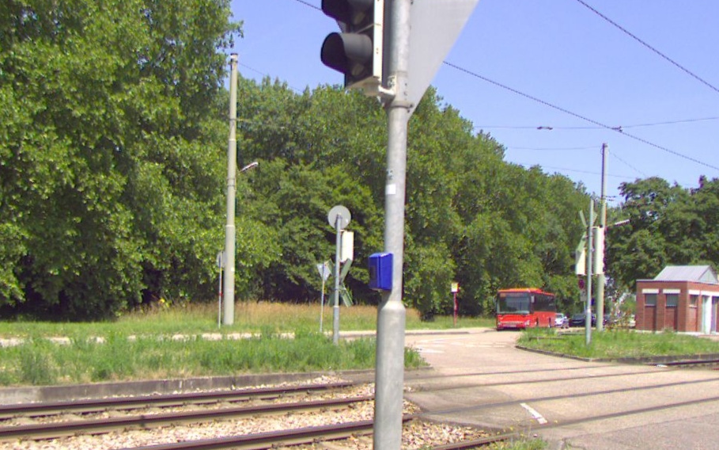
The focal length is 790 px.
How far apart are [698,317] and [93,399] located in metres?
48.6

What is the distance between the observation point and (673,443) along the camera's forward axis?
843cm

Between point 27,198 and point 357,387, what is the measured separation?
22058mm

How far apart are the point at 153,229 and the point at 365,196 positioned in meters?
29.6

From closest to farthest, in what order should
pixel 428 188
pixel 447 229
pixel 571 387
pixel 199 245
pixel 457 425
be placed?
pixel 457 425, pixel 571 387, pixel 199 245, pixel 428 188, pixel 447 229

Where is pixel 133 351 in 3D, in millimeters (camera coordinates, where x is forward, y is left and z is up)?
(14862, 4434, -2357)

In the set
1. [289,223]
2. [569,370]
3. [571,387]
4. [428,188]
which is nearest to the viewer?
[571,387]

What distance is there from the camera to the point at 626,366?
2036 cm

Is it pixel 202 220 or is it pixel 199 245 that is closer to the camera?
pixel 199 245

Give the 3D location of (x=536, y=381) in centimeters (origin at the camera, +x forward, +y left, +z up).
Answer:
(1538, -332, -287)

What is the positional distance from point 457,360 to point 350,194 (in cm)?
4317

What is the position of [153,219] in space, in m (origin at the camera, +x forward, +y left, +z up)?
(35.71, 9.59, 0.32)

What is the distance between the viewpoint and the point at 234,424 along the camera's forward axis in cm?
921

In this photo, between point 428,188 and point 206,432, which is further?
point 428,188

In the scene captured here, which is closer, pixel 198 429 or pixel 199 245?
pixel 198 429

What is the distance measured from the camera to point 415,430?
9287mm

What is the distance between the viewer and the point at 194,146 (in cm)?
4190

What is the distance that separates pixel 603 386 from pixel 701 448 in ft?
21.7

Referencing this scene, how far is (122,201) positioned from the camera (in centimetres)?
3875

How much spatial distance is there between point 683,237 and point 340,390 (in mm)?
79513

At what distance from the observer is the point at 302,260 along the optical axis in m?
58.3

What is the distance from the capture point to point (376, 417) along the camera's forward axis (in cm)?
1039

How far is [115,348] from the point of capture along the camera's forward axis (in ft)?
47.8
